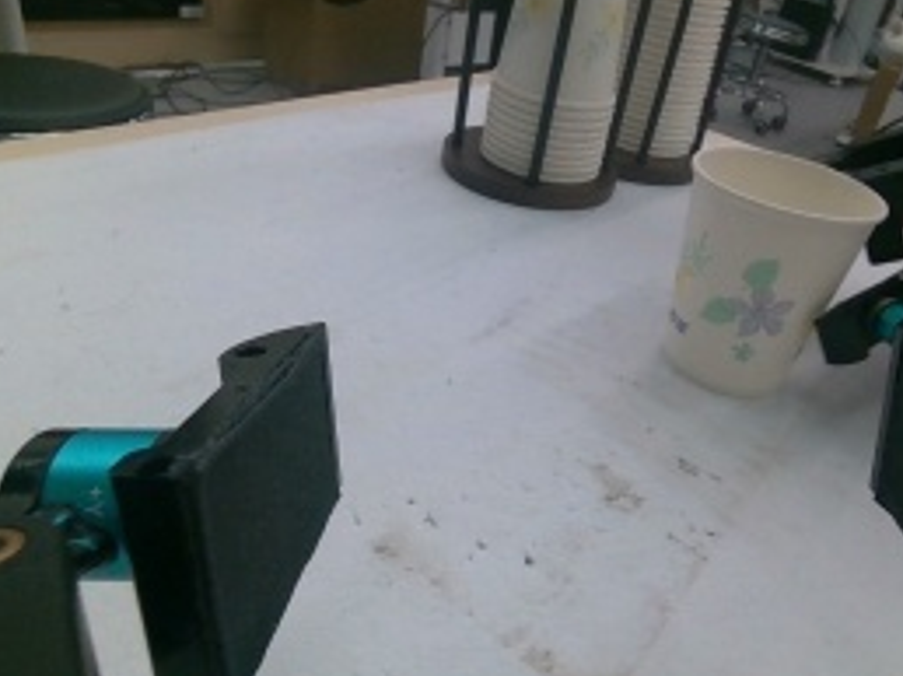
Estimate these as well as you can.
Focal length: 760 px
**Question:** For my lab report, what is the width of the cup seen at (x=782, y=215) in cm?
**Answer:** 5.7

**Question:** How long is the cup seen at (x=782, y=215) in actual size in cm?
**Answer:** 9.6

**Question:** Depth to the cup seen at (x=782, y=215), please. [cm]
**Answer:** 25.4

